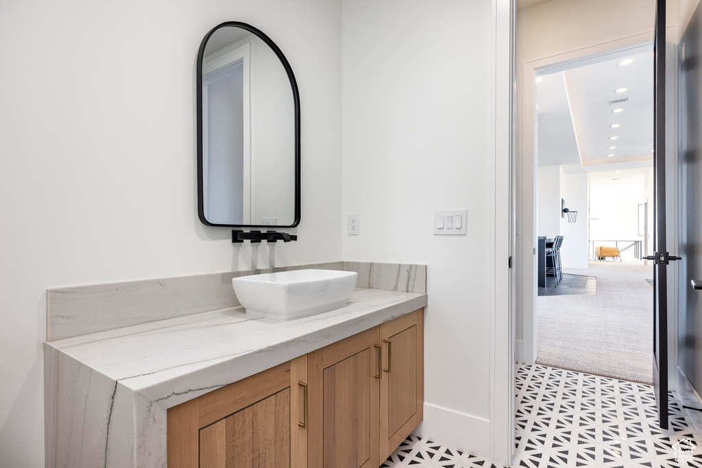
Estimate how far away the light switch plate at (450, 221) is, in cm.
166.5
